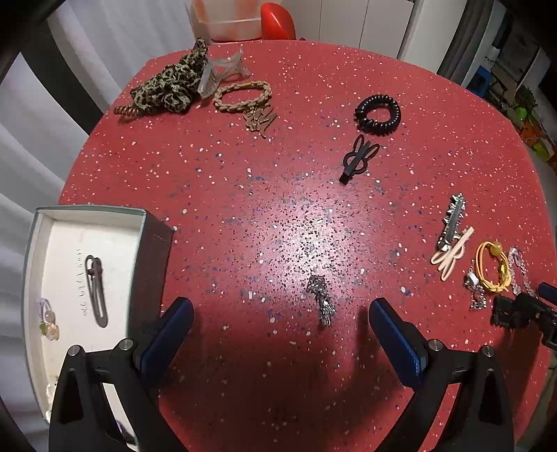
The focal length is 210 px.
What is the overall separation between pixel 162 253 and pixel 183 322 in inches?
2.13

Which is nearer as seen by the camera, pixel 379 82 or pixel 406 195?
pixel 406 195

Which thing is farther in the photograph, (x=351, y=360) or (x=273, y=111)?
(x=273, y=111)

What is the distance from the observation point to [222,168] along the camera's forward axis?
156 millimetres

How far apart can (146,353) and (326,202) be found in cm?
13.5

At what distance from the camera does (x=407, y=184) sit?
0.484 feet

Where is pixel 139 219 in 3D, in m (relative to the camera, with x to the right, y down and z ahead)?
(-0.092, -0.012, 0.119)

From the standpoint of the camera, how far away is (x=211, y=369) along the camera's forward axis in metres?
0.12

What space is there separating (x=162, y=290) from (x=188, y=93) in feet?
0.62

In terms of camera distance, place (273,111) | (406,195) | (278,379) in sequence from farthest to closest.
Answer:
(273,111) > (406,195) > (278,379)

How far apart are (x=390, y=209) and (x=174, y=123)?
8.38 inches

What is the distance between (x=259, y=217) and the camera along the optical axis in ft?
0.47

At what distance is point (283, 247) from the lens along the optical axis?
0.14 m

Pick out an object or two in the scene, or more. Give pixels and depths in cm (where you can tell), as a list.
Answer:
- open grey box [153, 250]: 11.7 cm
- dark hair clip [96, 290]
- braided tan bracelet [244, 97]
- black coil hair tie [378, 113]
- black bunny clip [359, 158]: 15.0 cm
- red speckled table [279, 216]: 14.3 cm

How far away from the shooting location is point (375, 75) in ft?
0.65

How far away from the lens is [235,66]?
0.18 m

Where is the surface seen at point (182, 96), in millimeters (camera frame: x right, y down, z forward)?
(-97, -142, 165)

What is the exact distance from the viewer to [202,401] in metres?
0.11
